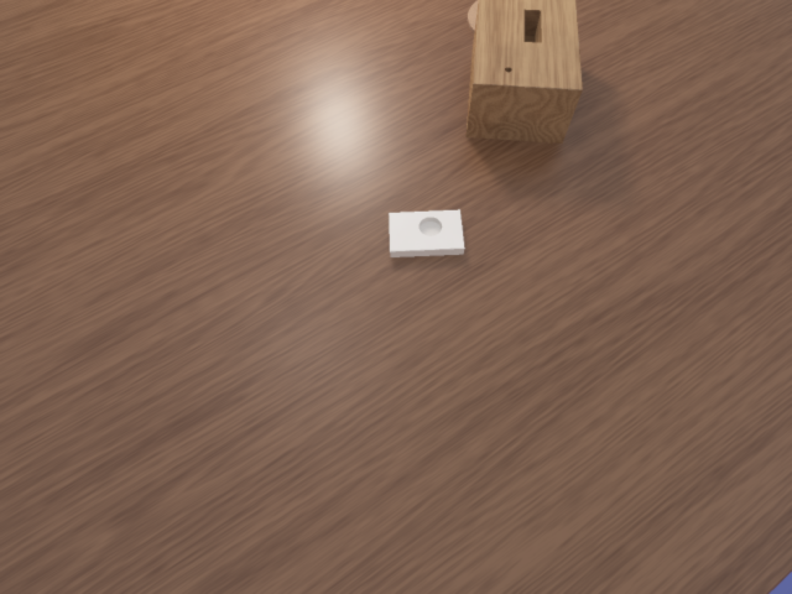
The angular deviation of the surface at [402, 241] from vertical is 90°.
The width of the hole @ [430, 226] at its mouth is 2.0 cm.
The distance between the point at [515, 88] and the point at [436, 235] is 14.9 cm.
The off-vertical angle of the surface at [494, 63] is 90°.
